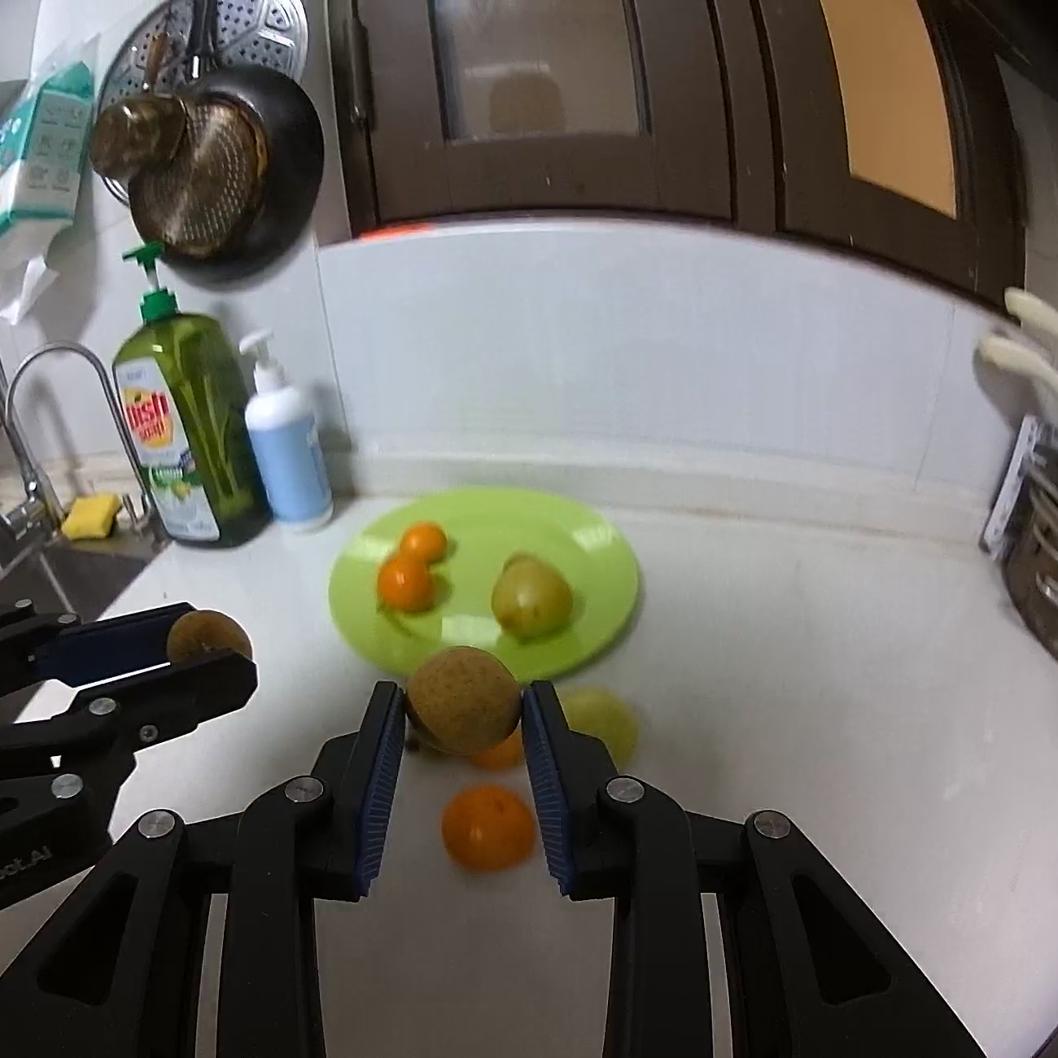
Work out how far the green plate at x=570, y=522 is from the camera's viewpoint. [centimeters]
40.1 cm.
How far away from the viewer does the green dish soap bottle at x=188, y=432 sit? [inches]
14.6 in.
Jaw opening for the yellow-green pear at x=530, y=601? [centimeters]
4.8 cm.
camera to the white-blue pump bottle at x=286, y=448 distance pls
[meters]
0.399 m.
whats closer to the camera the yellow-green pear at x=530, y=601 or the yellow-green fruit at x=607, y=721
The yellow-green fruit.
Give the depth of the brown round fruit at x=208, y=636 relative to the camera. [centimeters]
13.4 cm.
